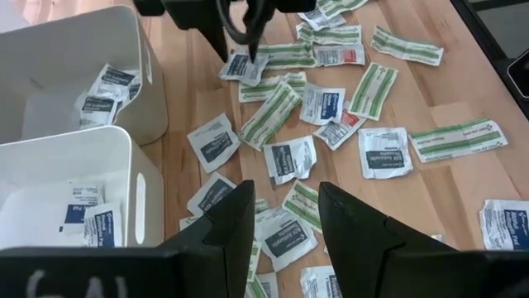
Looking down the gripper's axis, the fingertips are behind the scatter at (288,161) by 17 centimetres.
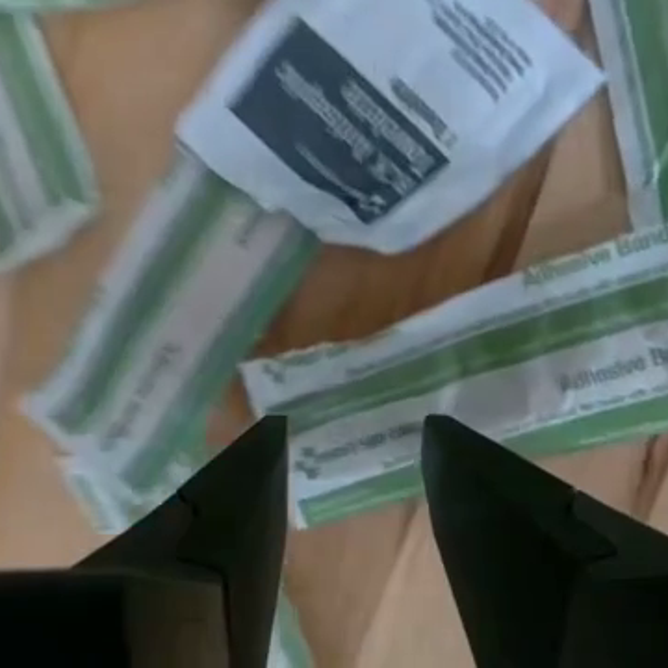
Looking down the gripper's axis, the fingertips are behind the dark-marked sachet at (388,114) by 2 centimetres.
